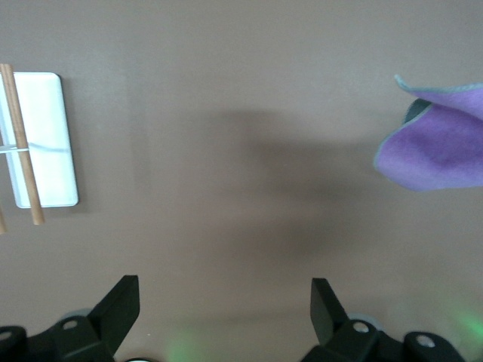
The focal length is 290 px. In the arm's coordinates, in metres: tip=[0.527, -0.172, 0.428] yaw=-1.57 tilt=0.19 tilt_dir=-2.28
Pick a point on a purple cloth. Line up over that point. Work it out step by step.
Purple cloth: at (435, 152)
Going straight down, the gripper lands at: (206, 170)
Offset right in the image: about 0.232 m
Offset up in the image: about 0.060 m
Image right, in the arm's axes = (cos(yaw), sin(yaw)) = (cos(-1.57), sin(-1.57)) = (0.001, -1.000)
Image up, in the arm's axes = (-sin(yaw), cos(yaw)) = (1.000, 0.001)
Move = offset right * image right + offset up * image up = 0.232 * (0.001, -1.000) + 0.060 * (1.000, 0.001) = (0.060, -0.232) m
Goal = tip + move = (0.527, -0.172) + (0.060, -0.232) = (0.587, -0.404) m
Length of the move = sqrt(0.060^2 + (-0.232)^2) = 0.240 m
Lined up before moving (within 0.02 m)? 0.240 >= 0.02, so no
